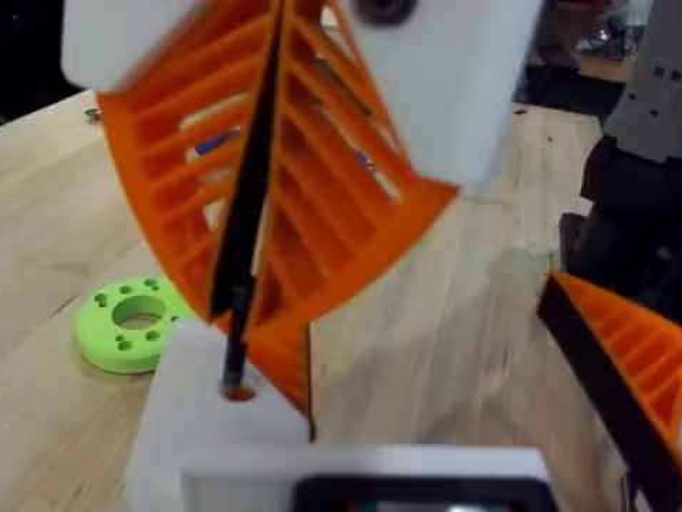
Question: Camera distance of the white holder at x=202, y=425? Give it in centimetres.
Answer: 11.6 centimetres.

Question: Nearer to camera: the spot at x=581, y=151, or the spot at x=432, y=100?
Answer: The spot at x=432, y=100.

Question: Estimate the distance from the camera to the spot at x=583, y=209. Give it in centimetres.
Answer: 62.5 centimetres.

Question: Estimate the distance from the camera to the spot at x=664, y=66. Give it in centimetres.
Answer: 38.1 centimetres.

